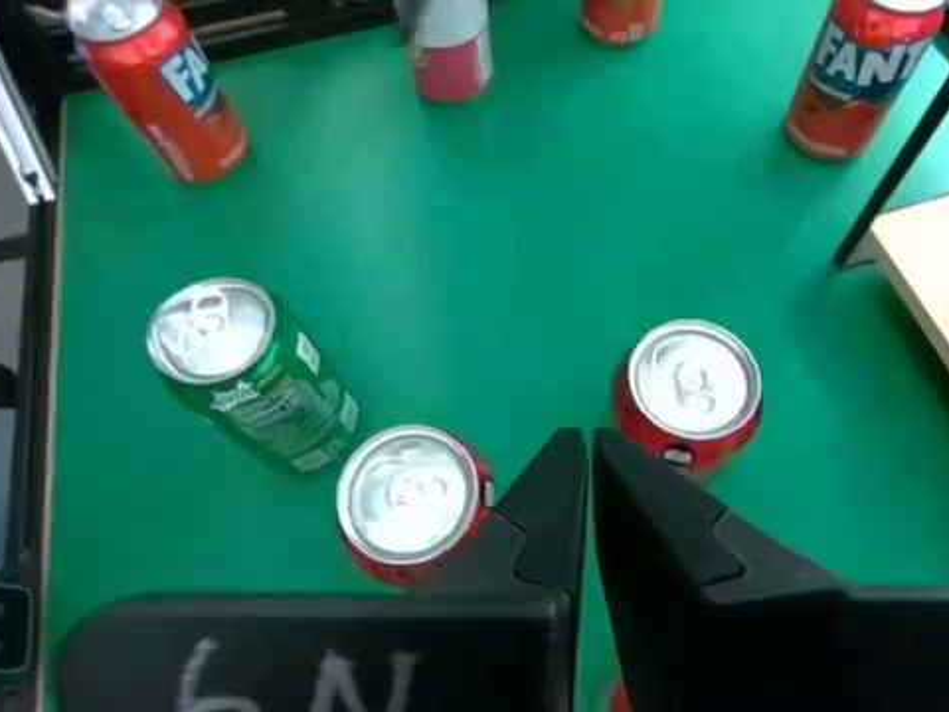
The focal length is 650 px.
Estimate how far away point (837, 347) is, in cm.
40.6
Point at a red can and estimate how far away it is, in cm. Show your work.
Location: (689, 396)
Endpoints: (623, 359), (758, 426)
Size in pixels = sqrt((758 - 623)**2 + (426 - 359)**2) = 151 px
Actual size ~ 6.1 cm
Depth = focal length * actual size / size in pixels = 650 * 6.1 / 151 = 26.3 cm
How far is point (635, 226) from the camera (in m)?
0.45
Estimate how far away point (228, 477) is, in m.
0.38
